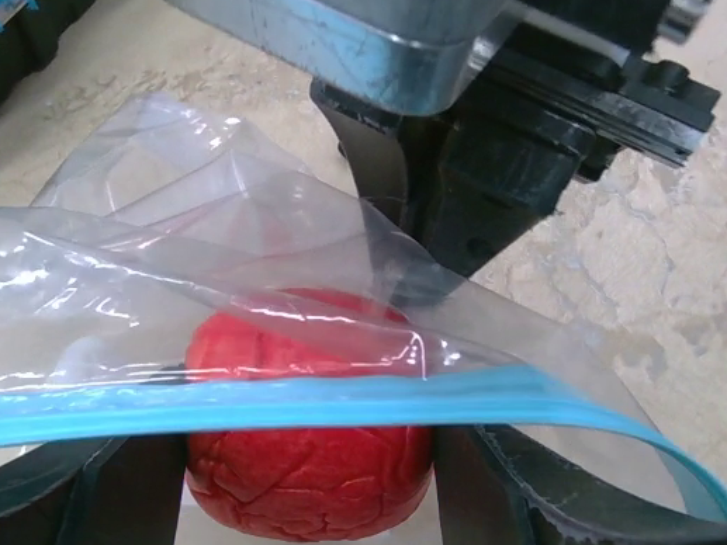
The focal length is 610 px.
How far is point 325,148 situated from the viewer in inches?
13.78

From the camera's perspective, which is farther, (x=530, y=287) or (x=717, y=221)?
(x=717, y=221)

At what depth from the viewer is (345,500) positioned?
12.6 cm

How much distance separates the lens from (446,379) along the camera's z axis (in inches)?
4.26

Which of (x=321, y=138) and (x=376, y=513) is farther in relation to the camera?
(x=321, y=138)

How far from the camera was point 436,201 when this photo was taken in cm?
14.1

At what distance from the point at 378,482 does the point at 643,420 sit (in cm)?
17.7

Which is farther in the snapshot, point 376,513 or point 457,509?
point 376,513

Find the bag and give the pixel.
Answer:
[21, 297]

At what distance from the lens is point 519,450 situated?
0.095 meters

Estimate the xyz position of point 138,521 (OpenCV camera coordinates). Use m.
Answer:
(-0.037, 0.041, 0.096)

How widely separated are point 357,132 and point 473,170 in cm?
2.9

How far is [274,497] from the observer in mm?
125

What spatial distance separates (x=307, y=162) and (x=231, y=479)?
24.3 centimetres

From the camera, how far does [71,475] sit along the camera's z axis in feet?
0.263

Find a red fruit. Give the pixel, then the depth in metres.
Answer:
(310, 451), 0.124 metres

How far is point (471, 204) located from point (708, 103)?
0.152 ft

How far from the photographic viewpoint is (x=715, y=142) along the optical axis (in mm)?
369

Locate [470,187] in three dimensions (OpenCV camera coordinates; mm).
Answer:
(21, -17, 122)
